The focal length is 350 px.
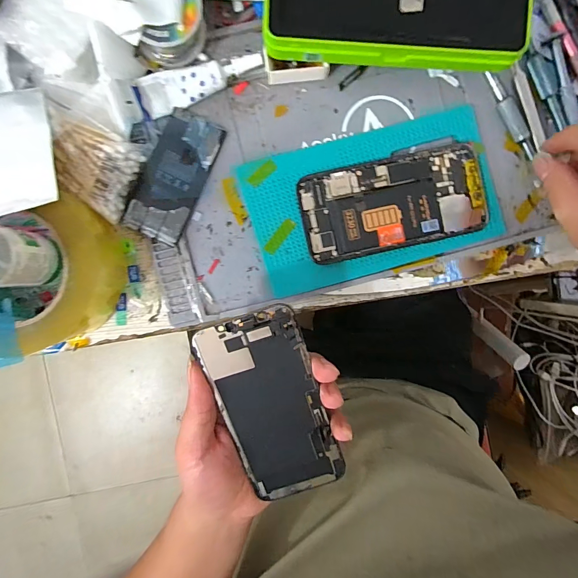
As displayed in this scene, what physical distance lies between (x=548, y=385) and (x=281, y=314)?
2.752ft

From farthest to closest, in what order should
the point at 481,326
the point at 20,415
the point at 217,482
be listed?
the point at 20,415 → the point at 481,326 → the point at 217,482

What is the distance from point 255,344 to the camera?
8.86 inches

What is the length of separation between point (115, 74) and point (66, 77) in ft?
0.11

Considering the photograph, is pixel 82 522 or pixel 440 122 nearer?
pixel 440 122

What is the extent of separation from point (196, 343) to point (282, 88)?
0.21 m

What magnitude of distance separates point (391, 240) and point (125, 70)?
0.24m

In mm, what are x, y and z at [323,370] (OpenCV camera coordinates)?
(22, 53, 225)

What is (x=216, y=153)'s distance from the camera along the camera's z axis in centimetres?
27.7

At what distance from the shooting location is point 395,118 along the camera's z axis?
286mm

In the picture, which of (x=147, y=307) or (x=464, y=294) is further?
(x=464, y=294)

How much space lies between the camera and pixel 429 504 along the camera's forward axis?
0.30 m

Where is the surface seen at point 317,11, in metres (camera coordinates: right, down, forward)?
(0.020, -0.199, 0.249)

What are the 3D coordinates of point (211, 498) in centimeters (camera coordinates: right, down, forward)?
(-5.3, 14.4, 23.9)

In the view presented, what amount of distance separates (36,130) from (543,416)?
0.99m

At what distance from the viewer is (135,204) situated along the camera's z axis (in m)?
0.27

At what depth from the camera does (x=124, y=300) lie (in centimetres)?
28.7

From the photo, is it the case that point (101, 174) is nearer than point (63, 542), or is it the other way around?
point (101, 174)

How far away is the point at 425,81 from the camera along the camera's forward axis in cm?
28.6

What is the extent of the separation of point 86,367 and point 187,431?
0.95m

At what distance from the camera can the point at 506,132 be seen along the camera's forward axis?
290 mm

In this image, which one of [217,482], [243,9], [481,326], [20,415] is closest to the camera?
[217,482]

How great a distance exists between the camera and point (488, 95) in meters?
0.28
